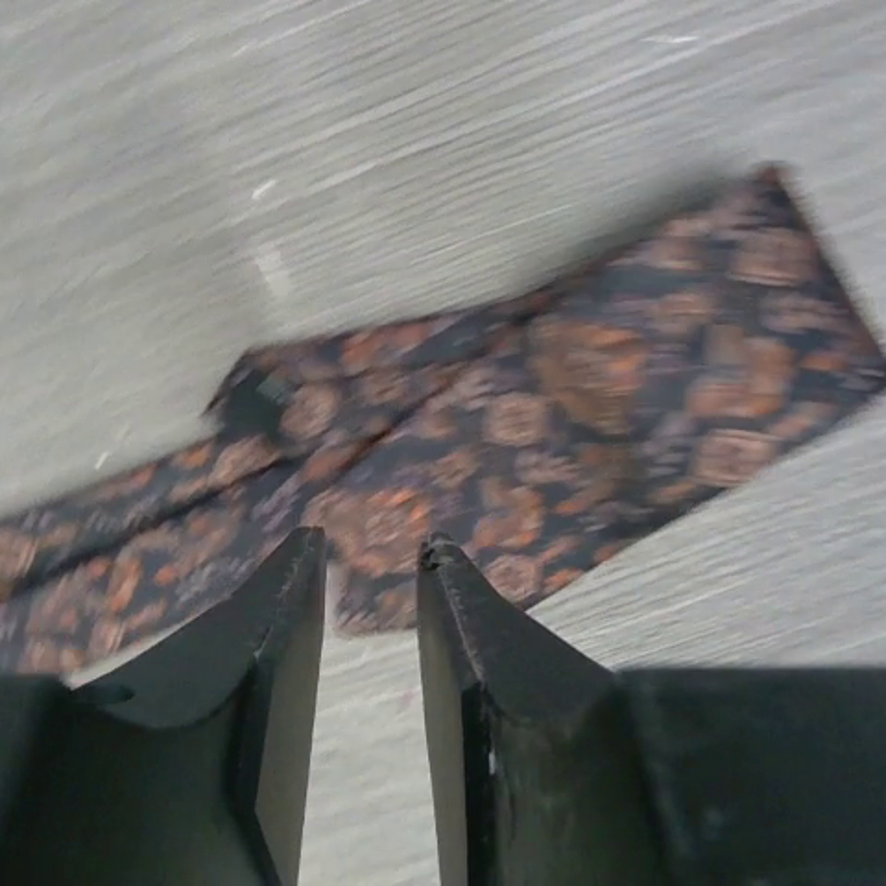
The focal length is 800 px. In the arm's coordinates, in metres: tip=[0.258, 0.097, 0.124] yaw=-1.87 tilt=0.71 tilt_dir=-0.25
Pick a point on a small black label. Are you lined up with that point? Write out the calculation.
Small black label: at (263, 392)
Going straight down, the gripper lands at: (384, 451)
Gap right in the image ≈ -0.039 m
Gap up in the image ≈ 0.019 m
Image right, in the arm's axes = (cos(yaw), sin(yaw)) = (cos(-1.87), sin(-1.87)) = (-0.295, -0.956)
Image up, in the arm's axes = (-sin(yaw), cos(yaw)) = (0.956, -0.295)
Move = gap right × image right + gap up × image up = -0.039 × (-0.295, -0.956) + 0.019 × (0.956, -0.295) = (0.030, 0.032) m
Goal = tip + move = (0.258, 0.097) + (0.030, 0.032) = (0.288, 0.129) m
Length of the move = √(0.030² + 0.032²) = 0.044 m
Lined up (within 0.02 m)? 0.044 ≥ 0.02, so no
